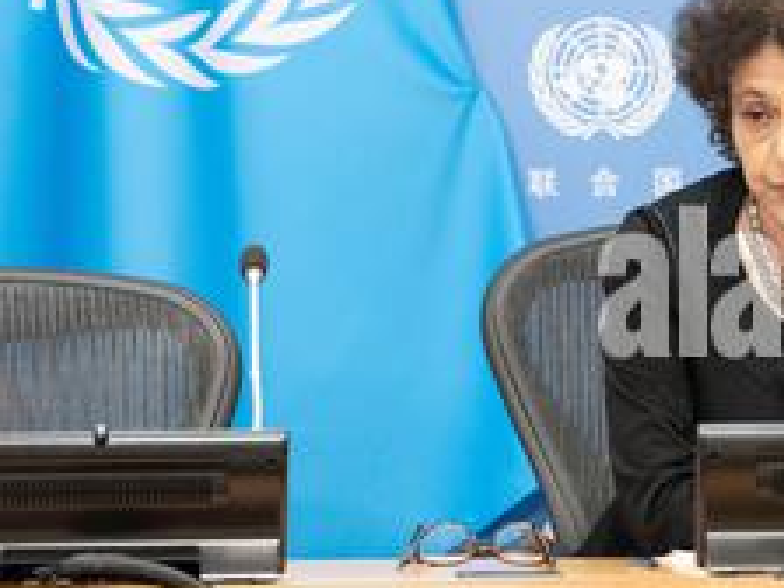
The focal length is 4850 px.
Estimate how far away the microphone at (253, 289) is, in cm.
509.8
